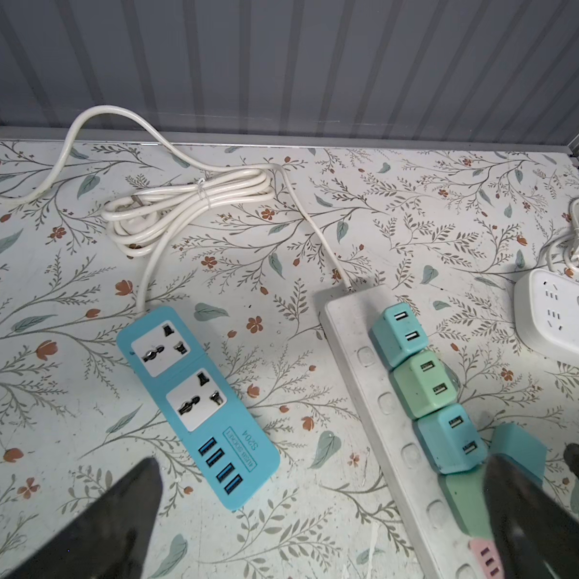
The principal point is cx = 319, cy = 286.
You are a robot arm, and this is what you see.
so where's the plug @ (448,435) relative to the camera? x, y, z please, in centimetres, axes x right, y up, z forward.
[9.2, -10.0, 23.8]
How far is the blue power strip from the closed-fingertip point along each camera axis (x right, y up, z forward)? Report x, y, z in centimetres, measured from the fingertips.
[-6.6, -6.2, 14.8]
